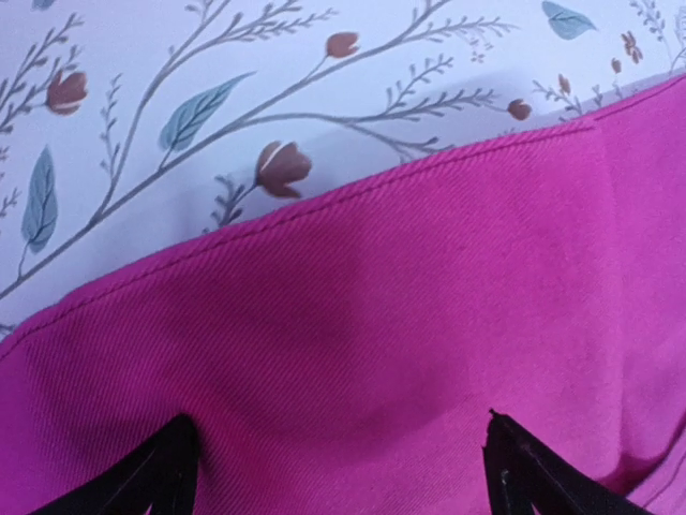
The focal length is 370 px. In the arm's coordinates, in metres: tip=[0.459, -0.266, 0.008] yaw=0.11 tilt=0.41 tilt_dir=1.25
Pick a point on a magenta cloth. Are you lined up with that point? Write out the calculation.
Magenta cloth: at (339, 337)
Going straight down, the gripper lands at: (339, 431)
Offset right in the picture ~ 0.000 m
Offset up in the picture ~ 0.029 m
Picture right, in the arm's axes = (cos(yaw), sin(yaw)) = (cos(0.11), sin(0.11)) = (0.994, 0.110)
Picture up, in the arm's axes = (-sin(yaw), cos(yaw)) = (-0.110, 0.994)
Move = offset right * picture right + offset up * picture up = 0.000 * (0.994, 0.110) + 0.029 * (-0.110, 0.994) = (-0.003, 0.029) m
Goal = tip + move = (0.459, -0.266) + (-0.003, 0.029) = (0.456, -0.237) m
Length of the move = sqrt((-0.003)**2 + 0.029**2) = 0.029 m
Lined up (within 0.02 m)? 0.029 >= 0.02, so no
